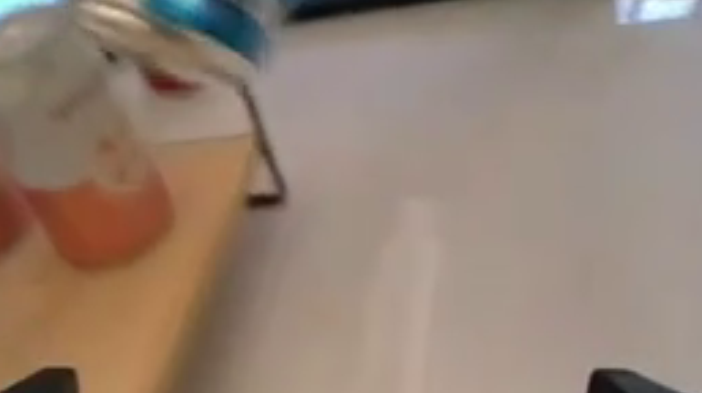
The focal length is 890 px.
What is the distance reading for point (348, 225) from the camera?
49.0cm

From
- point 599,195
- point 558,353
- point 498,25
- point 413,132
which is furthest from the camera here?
point 498,25

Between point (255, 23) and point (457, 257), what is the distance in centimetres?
25.9

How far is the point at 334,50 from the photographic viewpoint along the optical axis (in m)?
0.648

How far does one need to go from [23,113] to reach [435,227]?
21.6 centimetres

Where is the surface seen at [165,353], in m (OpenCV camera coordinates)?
(-0.082, 0.069, 0.376)

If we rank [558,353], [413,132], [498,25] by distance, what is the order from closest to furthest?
[558,353], [413,132], [498,25]

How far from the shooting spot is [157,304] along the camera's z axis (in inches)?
15.82

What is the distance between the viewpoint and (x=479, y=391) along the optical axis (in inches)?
15.07

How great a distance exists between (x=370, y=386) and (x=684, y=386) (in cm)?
12.7

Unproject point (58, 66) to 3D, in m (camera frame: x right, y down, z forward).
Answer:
(-0.127, -0.056, 0.373)

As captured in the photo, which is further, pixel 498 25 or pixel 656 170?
pixel 498 25

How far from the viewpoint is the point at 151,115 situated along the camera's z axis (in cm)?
64.1

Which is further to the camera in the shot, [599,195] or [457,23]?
[457,23]

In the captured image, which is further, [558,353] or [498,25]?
[498,25]

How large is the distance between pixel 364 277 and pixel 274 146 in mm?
147

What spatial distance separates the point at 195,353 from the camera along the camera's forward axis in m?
0.437

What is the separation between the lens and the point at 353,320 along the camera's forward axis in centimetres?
43.1

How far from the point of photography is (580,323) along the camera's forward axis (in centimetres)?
40.0

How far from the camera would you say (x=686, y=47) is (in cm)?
54.7

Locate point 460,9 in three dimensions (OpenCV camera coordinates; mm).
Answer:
(73, -130, 650)

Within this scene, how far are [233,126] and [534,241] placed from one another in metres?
0.236

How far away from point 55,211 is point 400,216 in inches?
7.23
